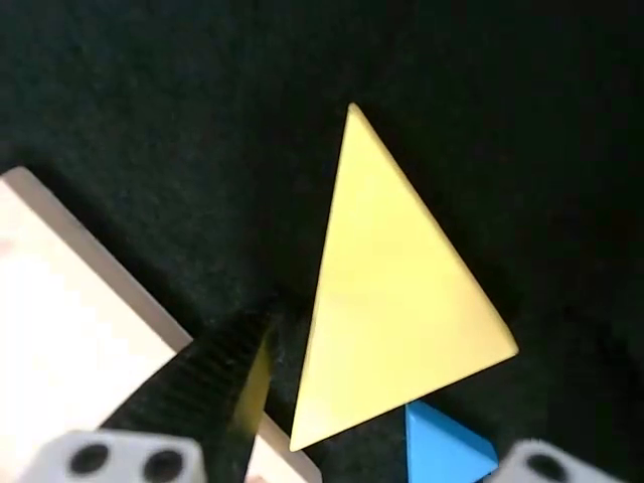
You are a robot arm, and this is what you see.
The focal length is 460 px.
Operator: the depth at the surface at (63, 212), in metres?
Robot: The camera is 0.106 m from the surface at (63, 212).
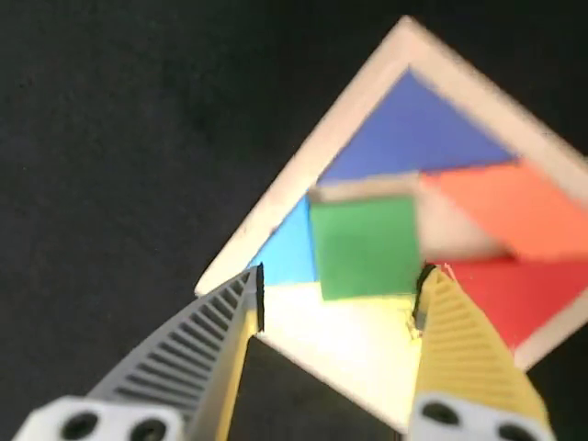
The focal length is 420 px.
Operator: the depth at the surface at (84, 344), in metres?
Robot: The camera is 0.171 m from the surface at (84, 344).
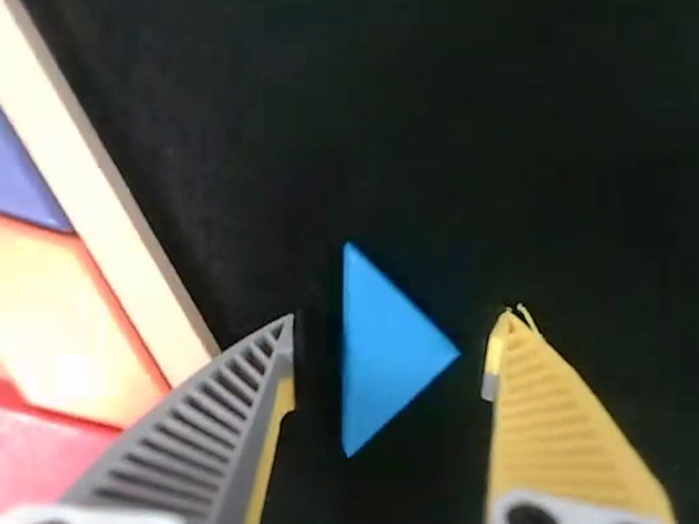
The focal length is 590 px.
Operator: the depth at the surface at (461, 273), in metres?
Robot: The camera is 0.128 m from the surface at (461, 273).
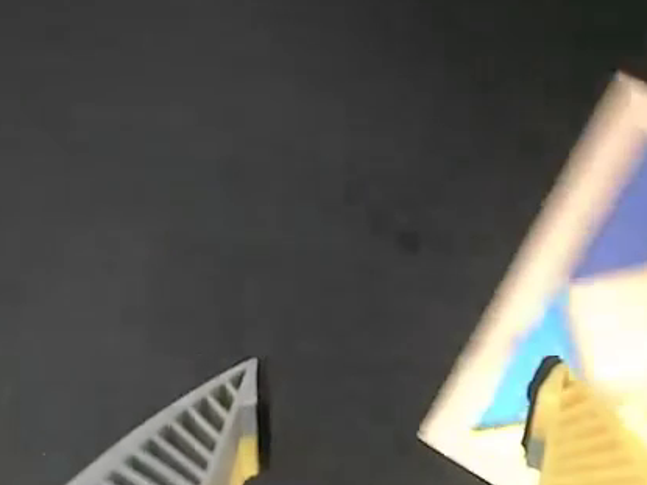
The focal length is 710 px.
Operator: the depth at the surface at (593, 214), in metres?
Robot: The camera is 0.209 m from the surface at (593, 214).
